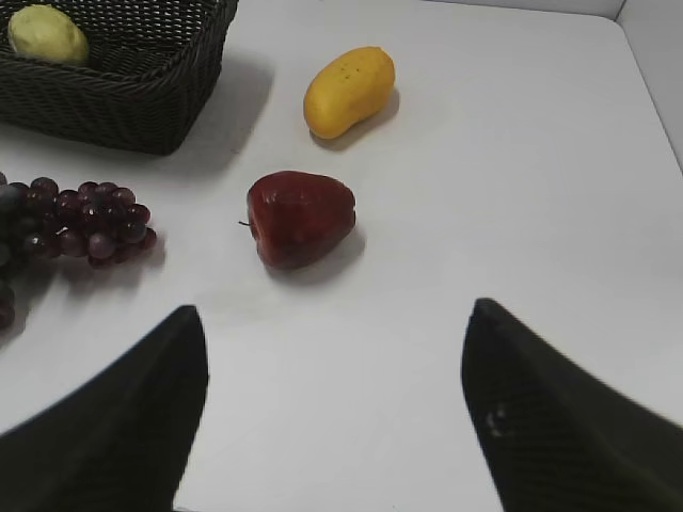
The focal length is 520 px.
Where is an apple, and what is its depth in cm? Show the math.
Position in the image: (300, 219)
Edges: (249, 222), (355, 217)
Span in pixels = √((355 − 249)² + (222 − 217)²) = 106 px
Physical span ≈ 8.3 cm
Distance from the camera = focal length × physical span ÷ span in pixels = 520 × 8.3 ÷ 106 = 40.7 cm
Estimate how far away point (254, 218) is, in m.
0.389
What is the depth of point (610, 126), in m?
0.529
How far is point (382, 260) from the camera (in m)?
0.430
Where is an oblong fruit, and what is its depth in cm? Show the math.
Position in the image: (349, 90)
Edges: (305, 118), (393, 63)
Span in pixels = √((393 − 305)² + (118 − 63)²) = 104 px
Physical span ≈ 10.5 cm
Distance from the camera = focal length × physical span ÷ span in pixels = 520 × 10.5 ÷ 104 = 52.5 cm
